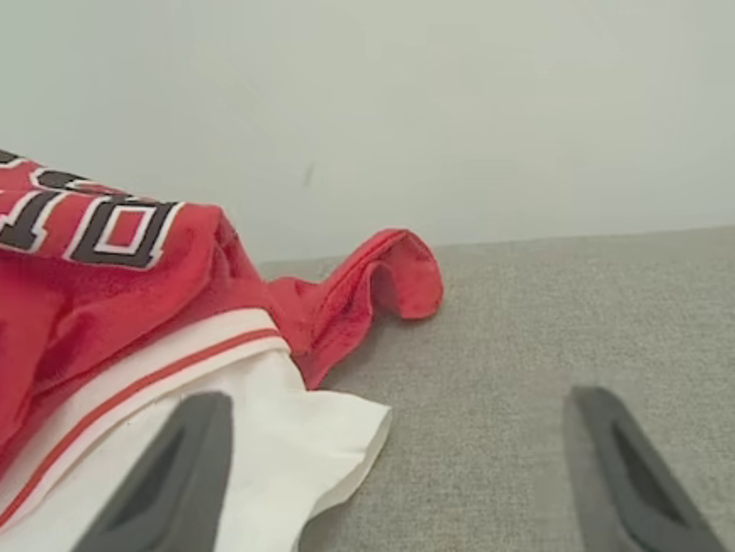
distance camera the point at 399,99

57 cm

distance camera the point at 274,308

30 cm

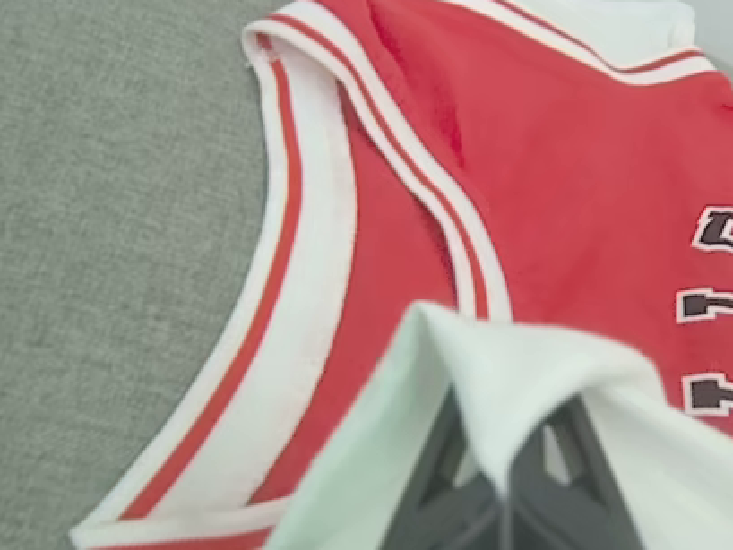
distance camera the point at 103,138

21 cm

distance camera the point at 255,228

21 cm

